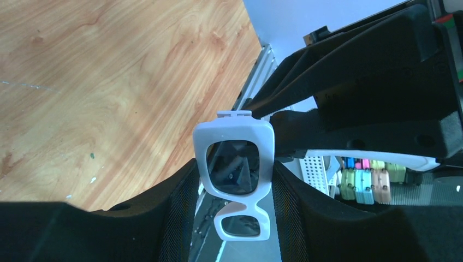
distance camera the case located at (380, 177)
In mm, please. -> 3736 mm
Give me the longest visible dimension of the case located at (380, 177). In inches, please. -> 20 in
